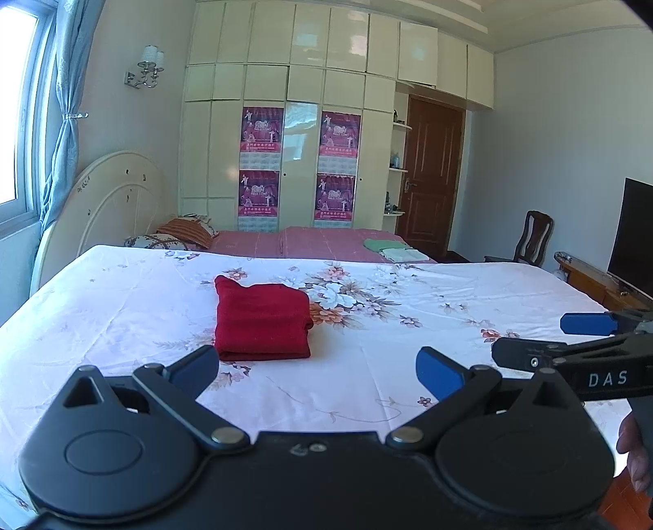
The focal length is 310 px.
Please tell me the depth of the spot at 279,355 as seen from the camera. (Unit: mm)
498 millimeters
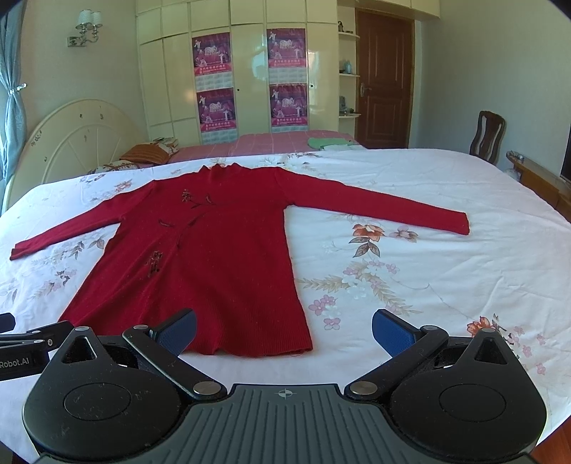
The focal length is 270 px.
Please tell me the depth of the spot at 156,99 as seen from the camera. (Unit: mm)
2135 millimeters
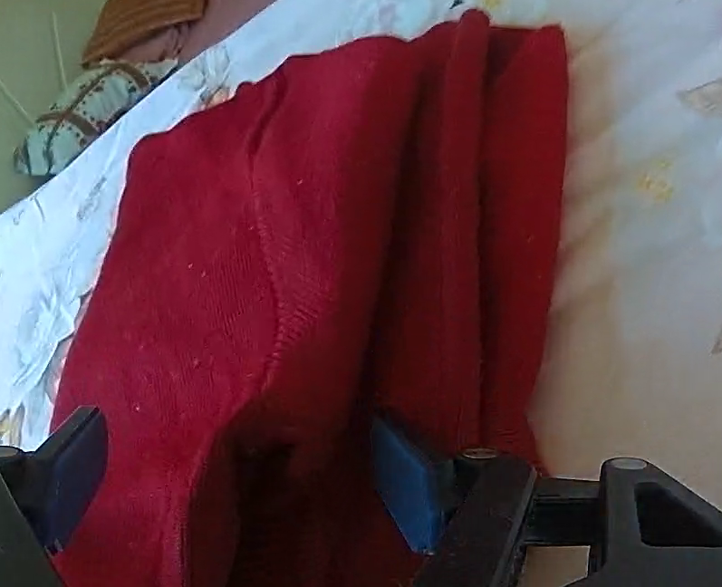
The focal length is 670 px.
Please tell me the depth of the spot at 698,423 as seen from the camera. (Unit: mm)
137 millimeters
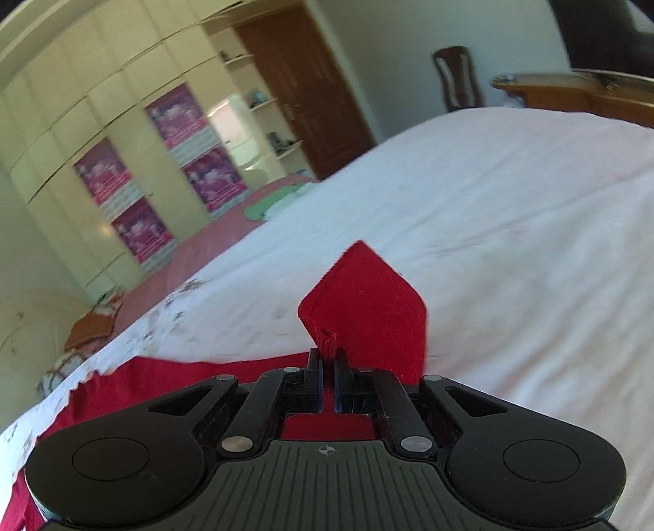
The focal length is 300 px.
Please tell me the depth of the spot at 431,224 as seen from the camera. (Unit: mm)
282 millimeters
